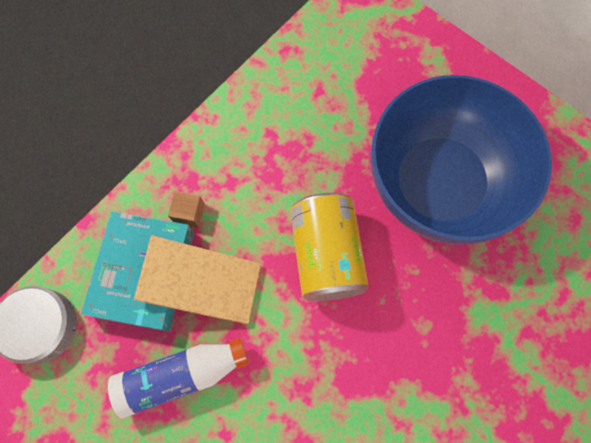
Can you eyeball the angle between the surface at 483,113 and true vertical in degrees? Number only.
29
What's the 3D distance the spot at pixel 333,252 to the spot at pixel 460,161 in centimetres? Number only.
23
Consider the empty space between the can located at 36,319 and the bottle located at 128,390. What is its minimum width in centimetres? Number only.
7
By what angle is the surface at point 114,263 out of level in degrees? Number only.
0
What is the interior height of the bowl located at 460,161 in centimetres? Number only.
8
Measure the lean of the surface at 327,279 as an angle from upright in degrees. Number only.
76
